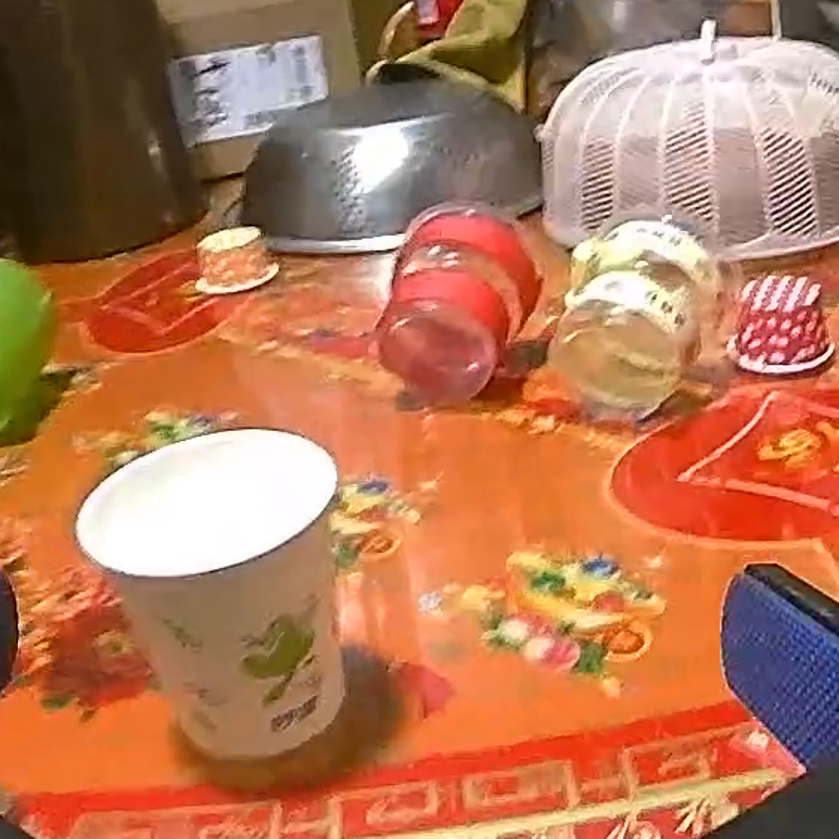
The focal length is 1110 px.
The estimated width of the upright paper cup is 2.3 inches.
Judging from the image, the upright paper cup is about 3.8 inches long.
